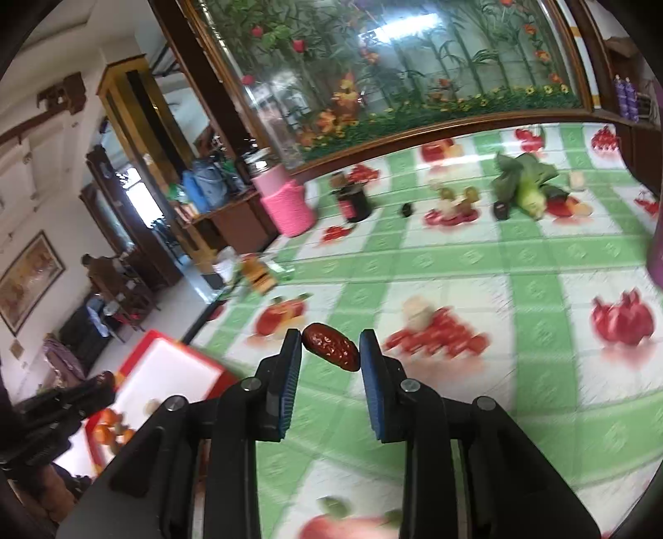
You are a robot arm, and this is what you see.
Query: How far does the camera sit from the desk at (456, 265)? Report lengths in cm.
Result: 25.6cm.
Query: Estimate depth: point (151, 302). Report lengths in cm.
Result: 283.3cm.
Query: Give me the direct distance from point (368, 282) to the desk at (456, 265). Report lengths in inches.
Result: 4.2in.
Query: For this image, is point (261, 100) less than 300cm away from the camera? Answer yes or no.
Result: Yes.
